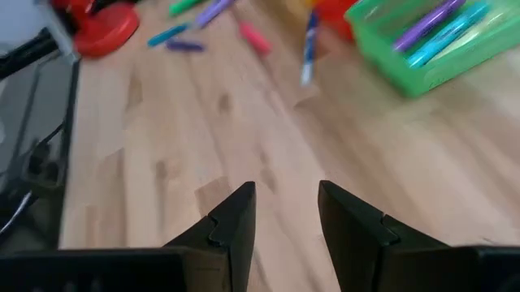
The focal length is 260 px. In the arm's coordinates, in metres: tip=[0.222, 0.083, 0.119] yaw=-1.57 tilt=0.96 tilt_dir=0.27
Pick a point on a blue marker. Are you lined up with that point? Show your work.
Blue marker: pixel (447, 40)
Spot straight below the gripper: (336, 248)
Offset right in the picture ≈ 0.139 m
Offset up in the picture ≈ 0.187 m
Picture right, in the arm's axes = (cos(yaw), sin(yaw)) = (cos(-1.57), sin(-1.57)) = (0.001, -1.000)
Picture up, in the arm's axes = (-sin(yaw), cos(yaw)) = (1.000, 0.001)
Move = offset right × picture right + offset up × picture up = 0.139 × (0.001, -1.000) + 0.187 × (1.000, 0.001) = (0.187, -0.139) m
New position = tip + move = (0.222, 0.083) + (0.187, -0.139) = (0.409, -0.056) m
Distance to move = √(0.187² + (-0.139)²) = 0.233 m
Lined up (within 0.02 m)? 0.233 ≥ 0.02, so no
